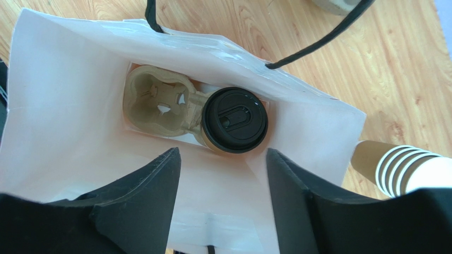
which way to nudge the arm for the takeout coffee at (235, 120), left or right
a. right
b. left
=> a.
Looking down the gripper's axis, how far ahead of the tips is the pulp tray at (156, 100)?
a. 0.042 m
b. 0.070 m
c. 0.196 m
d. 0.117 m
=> c.
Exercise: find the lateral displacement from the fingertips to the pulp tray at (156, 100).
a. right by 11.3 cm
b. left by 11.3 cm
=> b.
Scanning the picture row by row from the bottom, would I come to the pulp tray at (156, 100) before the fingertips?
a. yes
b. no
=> b.
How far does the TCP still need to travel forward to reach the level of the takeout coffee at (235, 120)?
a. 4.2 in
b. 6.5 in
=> a.
